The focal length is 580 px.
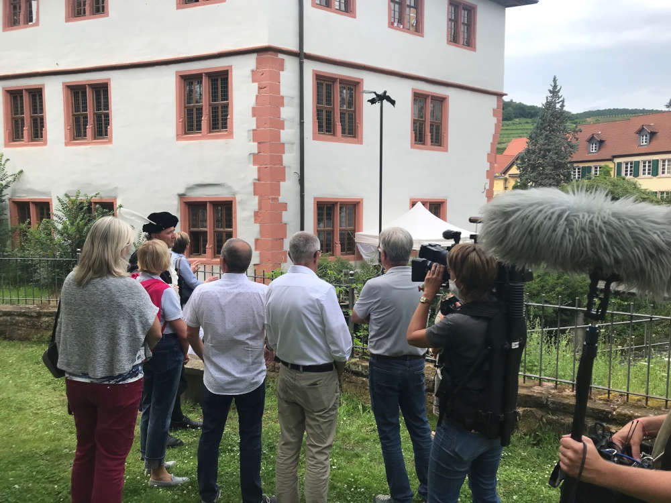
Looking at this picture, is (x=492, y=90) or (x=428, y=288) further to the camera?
(x=492, y=90)

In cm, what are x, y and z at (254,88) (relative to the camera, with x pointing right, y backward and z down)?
(-198, -1416, -400)

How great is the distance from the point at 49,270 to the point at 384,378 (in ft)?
28.2

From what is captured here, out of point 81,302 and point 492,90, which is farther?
point 492,90

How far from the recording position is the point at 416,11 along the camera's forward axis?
56.4 feet

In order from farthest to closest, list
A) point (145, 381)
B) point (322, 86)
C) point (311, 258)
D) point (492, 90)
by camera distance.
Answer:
point (492, 90) → point (322, 86) → point (145, 381) → point (311, 258)

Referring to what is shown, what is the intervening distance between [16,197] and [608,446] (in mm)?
18143

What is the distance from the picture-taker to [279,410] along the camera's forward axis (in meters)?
4.01

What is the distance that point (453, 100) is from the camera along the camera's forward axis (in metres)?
18.3

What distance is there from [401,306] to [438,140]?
1516cm

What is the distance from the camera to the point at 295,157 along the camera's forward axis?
1467 centimetres

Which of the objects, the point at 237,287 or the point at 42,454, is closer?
the point at 237,287

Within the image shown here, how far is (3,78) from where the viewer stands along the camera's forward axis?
1683 cm

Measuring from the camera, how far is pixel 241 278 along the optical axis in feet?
13.3

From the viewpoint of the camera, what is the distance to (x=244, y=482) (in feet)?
13.2

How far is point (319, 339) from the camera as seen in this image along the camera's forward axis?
12.5ft

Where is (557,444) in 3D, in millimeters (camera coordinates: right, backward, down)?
(1905, -4969, 1658)

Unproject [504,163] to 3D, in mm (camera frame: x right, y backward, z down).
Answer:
(22909, -78500, -11887)

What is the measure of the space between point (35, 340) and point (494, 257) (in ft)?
29.4

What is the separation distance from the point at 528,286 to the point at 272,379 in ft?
24.8

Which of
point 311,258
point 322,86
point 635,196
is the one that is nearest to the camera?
point 635,196

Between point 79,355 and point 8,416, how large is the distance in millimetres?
3512

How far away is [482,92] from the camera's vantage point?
1920 cm
